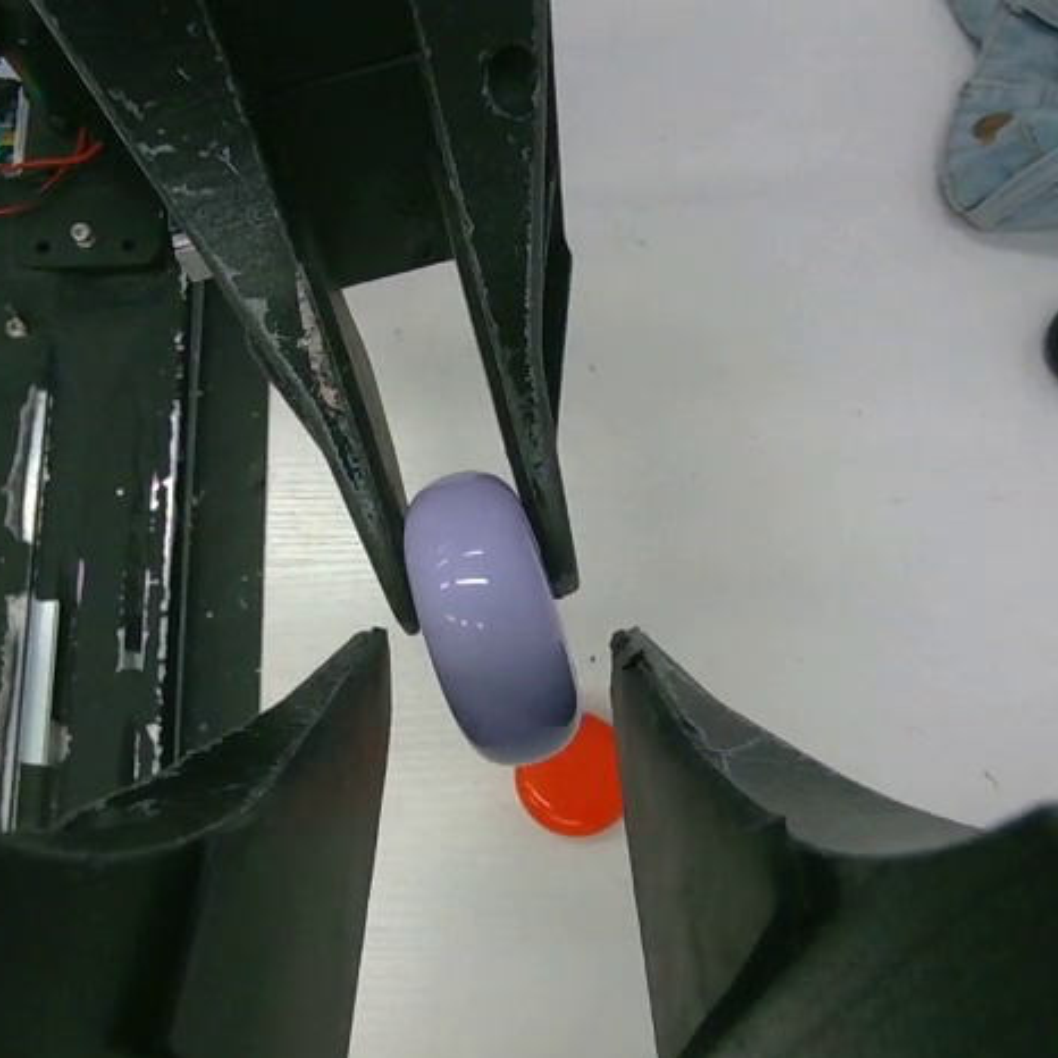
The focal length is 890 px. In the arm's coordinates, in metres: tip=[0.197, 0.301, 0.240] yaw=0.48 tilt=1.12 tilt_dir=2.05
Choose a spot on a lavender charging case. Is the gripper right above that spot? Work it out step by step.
Lavender charging case: pixel (484, 602)
Where the gripper would land: (502, 647)
Gap right in the image ≈ -0.003 m
Gap up in the image ≈ 0.004 m
Image right, in the arm's axes = (cos(yaw), sin(yaw)) = (cos(0.48), sin(0.48)) = (0.887, 0.462)
Image up, in the arm's axes = (-sin(yaw), cos(yaw)) = (-0.462, 0.887)
Move = gap right · image right + gap up · image up = -0.003 · (0.887, 0.462) + 0.004 · (-0.462, 0.887) = (-0.005, 0.002) m
Goal = tip + move = (0.197, 0.301) + (-0.005, 0.002) = (0.192, 0.303) m
Length of the move = √((-0.005)² + 0.002²) = 0.005 m
Lined up (within 0.02 m)? 0.005 < 0.02, so yes
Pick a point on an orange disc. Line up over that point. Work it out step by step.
Orange disc: pixel (571, 793)
Where the gripper would land: (502, 647)
Gap right in the image ≈ 0.029 m
Gap up in the image ≈ -0.032 m
Image right, in the arm's axes = (cos(yaw), sin(yaw)) = (cos(0.48), sin(0.48)) = (0.887, 0.462)
Image up, in the arm's axes = (-sin(yaw), cos(yaw)) = (-0.462, 0.887)
Move = gap right · image right + gap up · image up = 0.029 · (0.887, 0.462) + (-0.032) · (-0.462, 0.887) = (0.041, -0.015) m
Goal = tip + move = (0.197, 0.301) + (0.041, -0.015) = (0.238, 0.286) m
Length of the move = √(0.041² + (-0.015)²) = 0.044 m
Lined up before the move (within 0.02 m)? 0.044 ≥ 0.02, so no
